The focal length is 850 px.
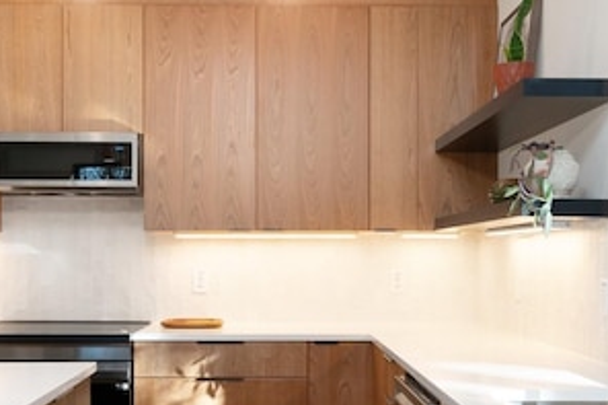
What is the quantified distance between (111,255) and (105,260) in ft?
0.12

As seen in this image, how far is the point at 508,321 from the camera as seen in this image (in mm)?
3642

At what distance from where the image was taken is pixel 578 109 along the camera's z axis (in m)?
2.89

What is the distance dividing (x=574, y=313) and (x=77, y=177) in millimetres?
2180

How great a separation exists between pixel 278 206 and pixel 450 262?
95cm

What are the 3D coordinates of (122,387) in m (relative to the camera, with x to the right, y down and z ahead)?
(-0.77, 0.78, 3.49)

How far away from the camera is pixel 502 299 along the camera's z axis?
3759mm

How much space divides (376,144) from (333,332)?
2.97ft

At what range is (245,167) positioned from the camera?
3.93m

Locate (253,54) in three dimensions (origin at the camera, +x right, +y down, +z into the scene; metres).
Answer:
(-0.23, -0.67, 3.99)

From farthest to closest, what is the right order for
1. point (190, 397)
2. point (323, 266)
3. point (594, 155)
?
point (323, 266) → point (190, 397) → point (594, 155)

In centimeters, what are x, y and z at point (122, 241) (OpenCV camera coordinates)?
(-90, 20, 416)

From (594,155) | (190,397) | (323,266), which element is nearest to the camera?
(594,155)

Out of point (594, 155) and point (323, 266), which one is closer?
point (594, 155)

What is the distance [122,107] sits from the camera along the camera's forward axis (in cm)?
394

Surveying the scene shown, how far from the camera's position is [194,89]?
396 centimetres

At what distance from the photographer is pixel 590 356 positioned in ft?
8.93

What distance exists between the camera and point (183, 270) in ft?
13.7

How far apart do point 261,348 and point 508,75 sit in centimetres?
149

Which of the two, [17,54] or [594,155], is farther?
[17,54]

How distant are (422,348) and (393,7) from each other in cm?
177

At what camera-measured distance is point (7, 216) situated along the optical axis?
4.17 m

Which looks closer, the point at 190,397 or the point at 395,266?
the point at 190,397
